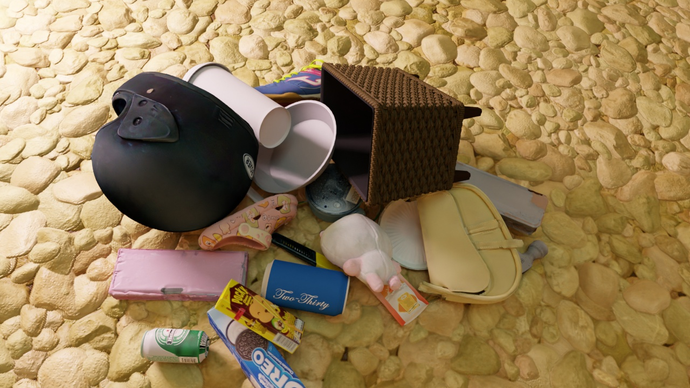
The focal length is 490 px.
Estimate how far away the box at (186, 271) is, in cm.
88.3
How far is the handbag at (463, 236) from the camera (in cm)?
90.2
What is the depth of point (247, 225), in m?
0.86
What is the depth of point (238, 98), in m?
0.91
